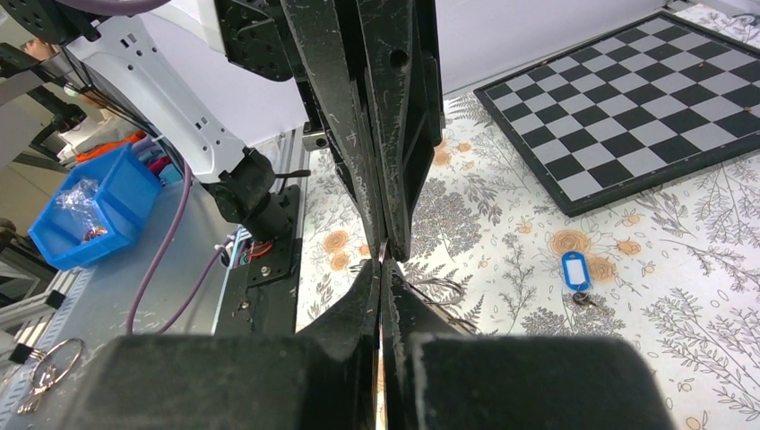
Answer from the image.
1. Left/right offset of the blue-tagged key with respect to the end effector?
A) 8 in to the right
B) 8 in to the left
A
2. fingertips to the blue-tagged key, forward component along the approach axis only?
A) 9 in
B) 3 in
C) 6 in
C
